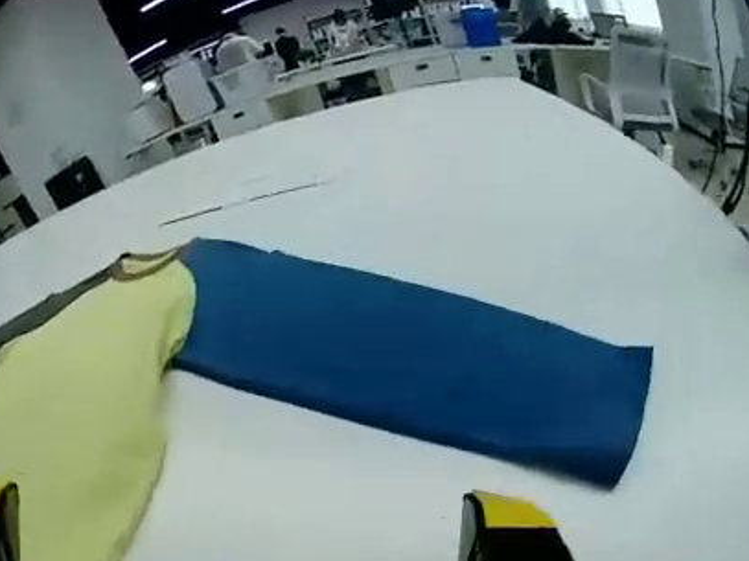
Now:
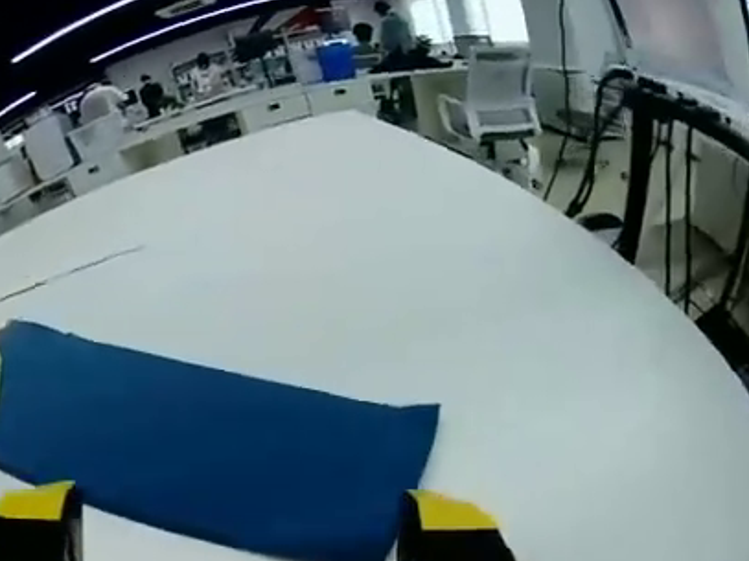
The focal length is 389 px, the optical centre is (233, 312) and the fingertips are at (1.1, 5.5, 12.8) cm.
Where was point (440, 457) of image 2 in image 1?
[650, 393]
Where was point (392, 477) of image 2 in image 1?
[619, 406]
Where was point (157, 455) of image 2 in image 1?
[392, 365]
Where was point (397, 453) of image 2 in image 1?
[621, 386]
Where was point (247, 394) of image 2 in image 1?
[473, 315]
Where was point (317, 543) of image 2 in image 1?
[553, 453]
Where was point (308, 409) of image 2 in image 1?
[534, 335]
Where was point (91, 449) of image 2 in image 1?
[314, 359]
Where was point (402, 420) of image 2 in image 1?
[621, 357]
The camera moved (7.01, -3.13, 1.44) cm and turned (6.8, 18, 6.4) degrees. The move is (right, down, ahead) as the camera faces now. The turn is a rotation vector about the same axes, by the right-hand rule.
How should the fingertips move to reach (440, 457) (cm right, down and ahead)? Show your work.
In image 1: (650, 393)
Lens distortion: too large to triangulate
Estimated depth ≈ 14.8 cm
Right of the camera ≈ 9.3 cm
Down from the camera ≈ 6.5 cm
From the fingertips = (right, down, depth) − fingertips = (9.3, 6.5, 14.8) − (1.1, 5.5, 12.8) = (8.2, 1.0, 2.0) cm
Is that point where the fingertips would close? no
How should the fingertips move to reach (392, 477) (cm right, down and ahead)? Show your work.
In image 1: (619, 406)
Lens distortion: too large to triangulate
Estimated depth ≈ 14.8 cm
Right of the camera ≈ 6.9 cm
Down from the camera ≈ 7.2 cm
From the fingertips = (right, down, depth) − fingertips = (6.9, 7.2, 14.8) − (1.1, 5.5, 12.8) = (5.8, 1.7, 2.0) cm
Is that point where the fingertips would close? no
